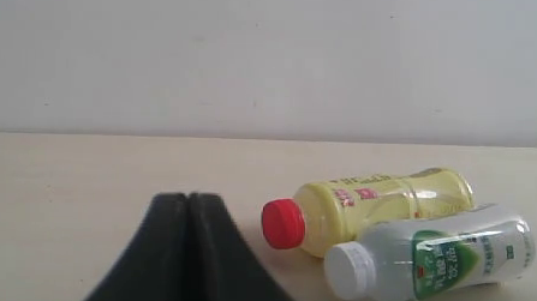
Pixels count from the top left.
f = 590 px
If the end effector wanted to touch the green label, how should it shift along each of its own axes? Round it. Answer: 8 in to the right, 8 in down, 11 in forward.
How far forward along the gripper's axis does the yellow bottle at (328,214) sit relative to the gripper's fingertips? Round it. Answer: 12 in.
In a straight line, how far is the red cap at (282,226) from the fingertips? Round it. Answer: 15 in.
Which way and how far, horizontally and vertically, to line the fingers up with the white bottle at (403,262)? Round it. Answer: 6 in to the right, 8 in down.
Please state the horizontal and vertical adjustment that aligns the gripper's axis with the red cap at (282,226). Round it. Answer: 3 in to the right, 8 in down.
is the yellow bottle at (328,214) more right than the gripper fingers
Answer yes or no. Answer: Yes.
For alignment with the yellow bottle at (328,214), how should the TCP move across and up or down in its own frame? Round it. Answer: 5 in to the right, 8 in down.
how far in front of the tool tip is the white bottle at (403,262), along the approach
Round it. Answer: 10 in.
